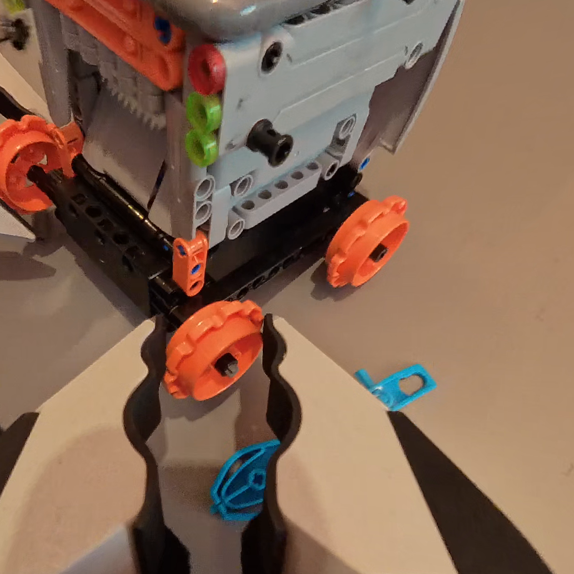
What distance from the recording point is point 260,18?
9.3cm

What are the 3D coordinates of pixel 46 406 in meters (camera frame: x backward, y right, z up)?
(-0.083, -0.051, -0.025)

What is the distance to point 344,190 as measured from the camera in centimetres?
18.4

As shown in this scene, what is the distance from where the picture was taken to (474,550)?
0.066 metres

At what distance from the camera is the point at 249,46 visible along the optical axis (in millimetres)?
97

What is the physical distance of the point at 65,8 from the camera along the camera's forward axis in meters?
0.118

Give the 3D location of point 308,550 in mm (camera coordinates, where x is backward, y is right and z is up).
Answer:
(-63, 3, -41)

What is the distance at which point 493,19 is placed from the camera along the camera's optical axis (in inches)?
10.80

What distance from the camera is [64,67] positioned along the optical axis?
14.2cm

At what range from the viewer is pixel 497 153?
0.236m

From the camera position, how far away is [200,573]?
5.88 inches
